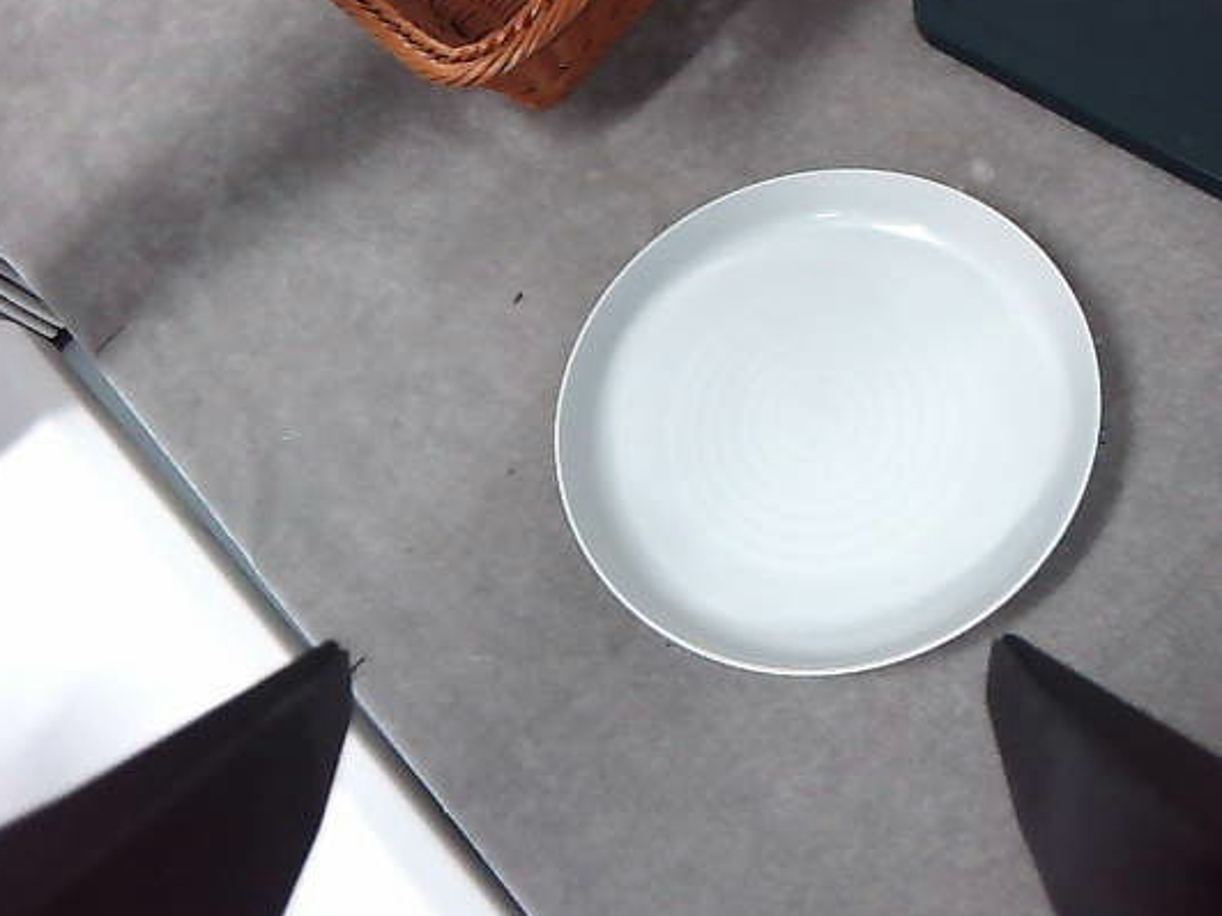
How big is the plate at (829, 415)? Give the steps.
Physical size ≈ 18.5 cm
Opposite edges: (555, 422), (1101, 422)
Apparent size = 1101 − 555 = 546 px
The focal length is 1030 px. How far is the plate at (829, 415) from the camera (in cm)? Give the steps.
Distance = focal length × physical size / apparent size = 1030 × 18.5 / 546 = 34.9 cm
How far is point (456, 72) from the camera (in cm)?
40.3
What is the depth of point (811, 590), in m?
0.34
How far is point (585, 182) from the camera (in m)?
0.44
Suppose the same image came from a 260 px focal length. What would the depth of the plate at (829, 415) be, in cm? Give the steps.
Distance = focal length × physical size / apparent size = 260 × 18.5 / 546 = 8.8 cm
